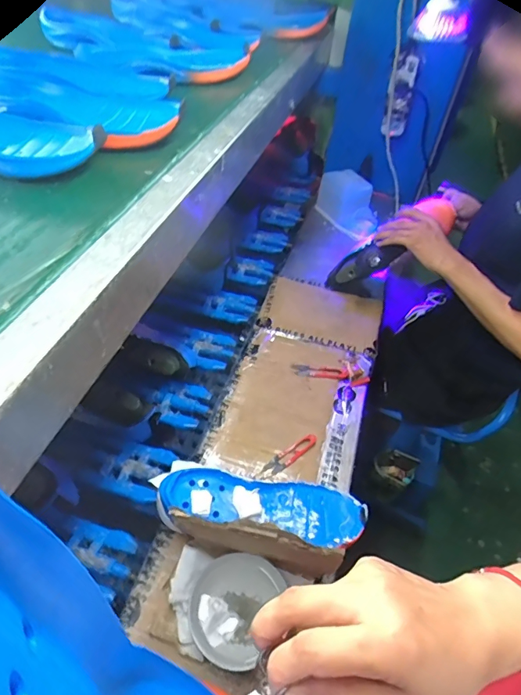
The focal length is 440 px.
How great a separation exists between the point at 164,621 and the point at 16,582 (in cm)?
47.6

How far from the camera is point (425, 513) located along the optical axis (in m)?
1.246

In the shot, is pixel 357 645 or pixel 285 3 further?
pixel 285 3

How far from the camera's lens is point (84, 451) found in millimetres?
687

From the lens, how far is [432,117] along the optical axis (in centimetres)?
116.5

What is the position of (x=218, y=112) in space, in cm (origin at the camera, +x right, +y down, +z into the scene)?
(-6.0, -33.5, 63.1)

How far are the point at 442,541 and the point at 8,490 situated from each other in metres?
1.241

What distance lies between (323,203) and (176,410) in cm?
72.2

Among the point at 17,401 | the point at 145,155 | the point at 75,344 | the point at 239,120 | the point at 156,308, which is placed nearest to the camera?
the point at 17,401

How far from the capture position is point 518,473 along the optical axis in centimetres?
148.6

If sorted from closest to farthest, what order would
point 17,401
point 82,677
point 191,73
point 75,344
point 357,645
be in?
1. point 82,677
2. point 357,645
3. point 17,401
4. point 75,344
5. point 191,73

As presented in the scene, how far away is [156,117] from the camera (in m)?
0.540

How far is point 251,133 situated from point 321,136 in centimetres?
72.4

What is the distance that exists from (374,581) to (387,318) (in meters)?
0.899

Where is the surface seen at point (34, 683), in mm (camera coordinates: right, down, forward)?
(-55, 82, 109)

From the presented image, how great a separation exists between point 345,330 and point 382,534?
0.631 meters

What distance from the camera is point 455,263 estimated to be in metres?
0.784

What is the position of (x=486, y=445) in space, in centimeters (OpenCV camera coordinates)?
(75.5, 32.7, 147.8)

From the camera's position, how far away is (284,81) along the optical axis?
2.532ft

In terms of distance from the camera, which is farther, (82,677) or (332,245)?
(332,245)

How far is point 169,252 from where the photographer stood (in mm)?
469

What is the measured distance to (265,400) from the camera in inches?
29.44

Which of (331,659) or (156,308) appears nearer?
(331,659)
